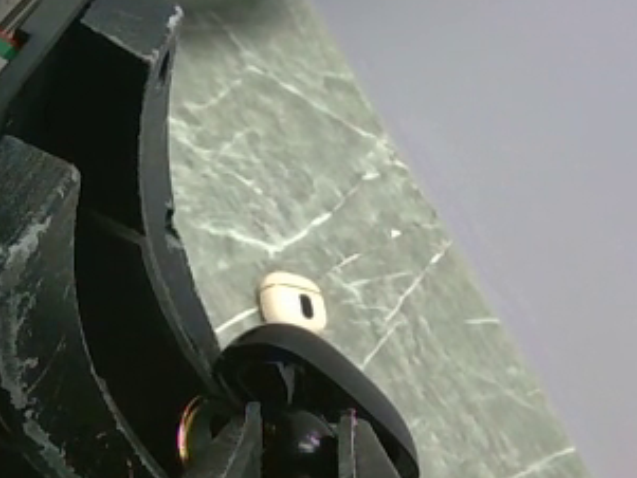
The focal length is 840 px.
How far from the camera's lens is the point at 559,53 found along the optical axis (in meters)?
0.745

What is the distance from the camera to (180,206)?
575mm

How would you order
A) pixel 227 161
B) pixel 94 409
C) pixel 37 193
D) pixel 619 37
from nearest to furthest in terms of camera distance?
pixel 37 193
pixel 94 409
pixel 227 161
pixel 619 37

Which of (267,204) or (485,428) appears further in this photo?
(485,428)

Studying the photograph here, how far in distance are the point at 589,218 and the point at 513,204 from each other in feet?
0.239

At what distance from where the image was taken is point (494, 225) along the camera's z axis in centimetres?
81.5

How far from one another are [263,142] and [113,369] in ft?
1.743

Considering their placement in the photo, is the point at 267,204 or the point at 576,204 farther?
the point at 576,204

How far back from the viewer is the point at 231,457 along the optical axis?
117mm

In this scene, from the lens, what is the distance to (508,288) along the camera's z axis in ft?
2.699

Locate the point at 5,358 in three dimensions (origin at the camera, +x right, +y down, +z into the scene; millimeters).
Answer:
(-36, 14, 95)

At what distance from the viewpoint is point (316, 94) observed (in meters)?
0.781

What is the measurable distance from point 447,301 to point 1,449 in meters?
0.674

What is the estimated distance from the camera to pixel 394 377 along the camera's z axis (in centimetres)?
65.5

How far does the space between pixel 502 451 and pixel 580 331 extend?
15.3 centimetres

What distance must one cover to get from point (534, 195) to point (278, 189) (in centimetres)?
26.3

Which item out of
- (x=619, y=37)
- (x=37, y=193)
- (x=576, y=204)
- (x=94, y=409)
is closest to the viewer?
(x=37, y=193)

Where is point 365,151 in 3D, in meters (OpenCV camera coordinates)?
(0.044, -0.081, 0.797)

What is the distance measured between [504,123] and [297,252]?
26.4 cm

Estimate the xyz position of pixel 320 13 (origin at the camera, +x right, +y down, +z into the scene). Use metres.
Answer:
(0.002, -0.223, 0.862)

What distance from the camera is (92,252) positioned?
0.475 feet

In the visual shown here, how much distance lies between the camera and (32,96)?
11.6 cm

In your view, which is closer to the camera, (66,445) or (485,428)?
(66,445)
